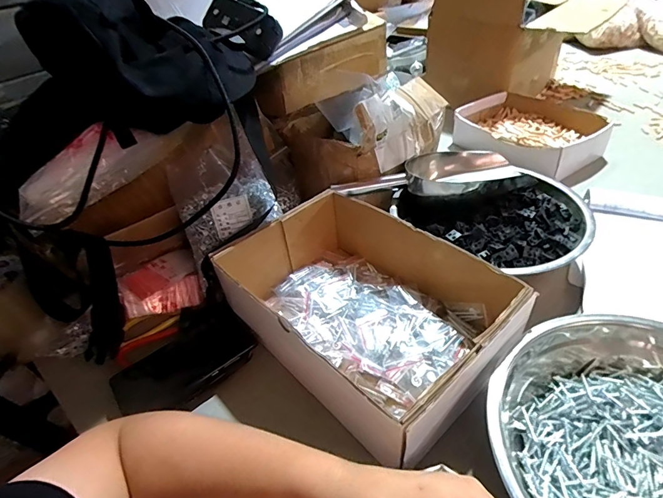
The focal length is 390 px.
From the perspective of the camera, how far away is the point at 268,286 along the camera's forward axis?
51.3 cm

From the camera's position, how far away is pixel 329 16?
531 millimetres

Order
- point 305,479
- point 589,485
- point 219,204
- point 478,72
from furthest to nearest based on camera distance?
1. point 478,72
2. point 219,204
3. point 589,485
4. point 305,479

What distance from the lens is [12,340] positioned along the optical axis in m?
0.458

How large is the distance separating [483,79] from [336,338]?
68.6 cm

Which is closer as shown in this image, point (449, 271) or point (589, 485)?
point (589, 485)

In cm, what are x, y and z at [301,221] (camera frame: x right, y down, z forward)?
(-4.0, -3.7, 52.0)

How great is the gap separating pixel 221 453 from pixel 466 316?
0.292 metres

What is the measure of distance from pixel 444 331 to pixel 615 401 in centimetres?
15.9

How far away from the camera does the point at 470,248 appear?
473 mm

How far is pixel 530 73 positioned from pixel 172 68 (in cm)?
78.5

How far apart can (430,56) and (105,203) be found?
2.570 ft

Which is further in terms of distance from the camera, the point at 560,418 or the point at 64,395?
the point at 64,395

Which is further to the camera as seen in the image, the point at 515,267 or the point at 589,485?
the point at 515,267

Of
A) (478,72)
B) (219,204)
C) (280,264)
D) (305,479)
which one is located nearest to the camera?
(305,479)

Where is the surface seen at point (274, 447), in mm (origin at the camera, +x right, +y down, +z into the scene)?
(-41, 142, 283)

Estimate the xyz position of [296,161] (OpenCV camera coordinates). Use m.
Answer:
(-0.056, -0.138, 0.623)

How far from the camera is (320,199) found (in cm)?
52.7

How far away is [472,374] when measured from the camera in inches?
13.35

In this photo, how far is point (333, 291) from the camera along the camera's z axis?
501 millimetres

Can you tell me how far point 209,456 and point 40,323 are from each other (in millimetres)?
318

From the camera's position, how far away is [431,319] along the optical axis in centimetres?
43.5

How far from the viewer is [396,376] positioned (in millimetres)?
392
